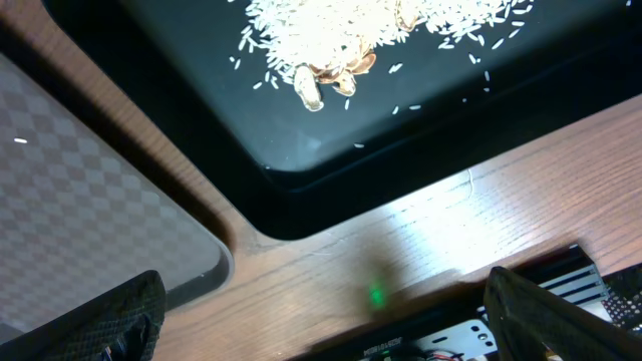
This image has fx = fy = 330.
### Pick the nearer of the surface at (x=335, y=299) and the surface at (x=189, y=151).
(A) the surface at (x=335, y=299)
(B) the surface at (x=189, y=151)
(B) the surface at (x=189, y=151)

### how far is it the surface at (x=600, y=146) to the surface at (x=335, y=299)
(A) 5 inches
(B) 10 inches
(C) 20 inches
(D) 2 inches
(B) 10 inches

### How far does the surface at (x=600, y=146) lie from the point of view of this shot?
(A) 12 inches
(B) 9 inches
(B) 9 inches

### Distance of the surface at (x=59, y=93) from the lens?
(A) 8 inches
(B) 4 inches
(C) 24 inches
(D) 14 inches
(A) 8 inches

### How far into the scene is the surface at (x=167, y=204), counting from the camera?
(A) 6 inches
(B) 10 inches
(B) 10 inches

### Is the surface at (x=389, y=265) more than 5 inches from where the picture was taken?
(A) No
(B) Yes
(B) Yes

